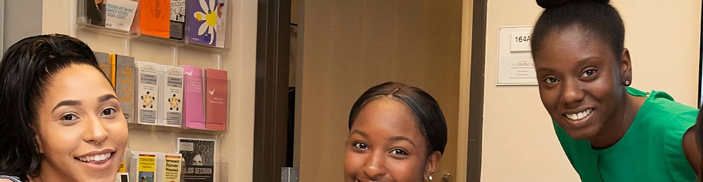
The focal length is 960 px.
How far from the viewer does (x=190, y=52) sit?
331 cm

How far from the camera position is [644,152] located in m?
1.47

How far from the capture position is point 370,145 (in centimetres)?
135

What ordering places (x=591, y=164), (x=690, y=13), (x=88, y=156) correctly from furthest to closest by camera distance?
1. (x=690, y=13)
2. (x=591, y=164)
3. (x=88, y=156)

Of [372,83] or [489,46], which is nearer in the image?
[489,46]

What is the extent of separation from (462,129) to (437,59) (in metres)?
0.45

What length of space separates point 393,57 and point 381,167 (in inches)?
110

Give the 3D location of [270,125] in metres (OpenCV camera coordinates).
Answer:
(-0.29, 0.12, 3.52)

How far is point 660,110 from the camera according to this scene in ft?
4.86

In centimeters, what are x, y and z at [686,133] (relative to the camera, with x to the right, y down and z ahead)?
(50, 6, 139)

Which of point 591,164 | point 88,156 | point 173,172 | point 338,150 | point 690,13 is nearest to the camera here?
point 88,156

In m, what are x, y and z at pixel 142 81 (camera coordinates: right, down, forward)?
(-0.66, -0.03, 3.11)

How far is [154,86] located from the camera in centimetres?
315

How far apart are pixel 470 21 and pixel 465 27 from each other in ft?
0.11

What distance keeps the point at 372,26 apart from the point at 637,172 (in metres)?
2.58

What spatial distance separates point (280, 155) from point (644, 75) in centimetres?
141

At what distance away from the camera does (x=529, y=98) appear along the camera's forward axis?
2938 mm

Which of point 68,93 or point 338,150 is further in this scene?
point 338,150

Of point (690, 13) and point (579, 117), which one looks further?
point (690, 13)

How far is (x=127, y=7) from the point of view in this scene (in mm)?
3066

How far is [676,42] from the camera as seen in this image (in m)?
2.67

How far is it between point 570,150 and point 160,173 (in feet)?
5.98

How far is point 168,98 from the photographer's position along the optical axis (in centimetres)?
319
